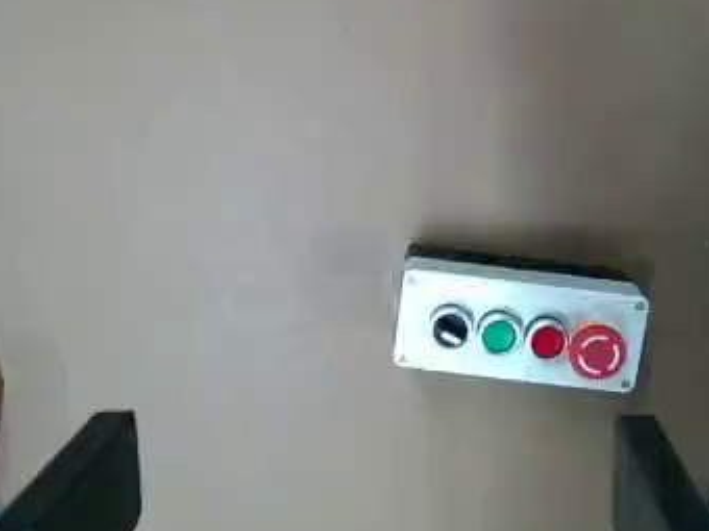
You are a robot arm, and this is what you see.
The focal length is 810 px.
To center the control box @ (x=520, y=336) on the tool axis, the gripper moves 67 millimetres to the right and 115 millimetres down.
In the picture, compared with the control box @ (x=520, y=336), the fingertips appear lower.
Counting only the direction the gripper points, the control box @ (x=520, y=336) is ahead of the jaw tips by 384 millimetres.
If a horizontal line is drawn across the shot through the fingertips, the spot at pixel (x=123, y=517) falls below it.
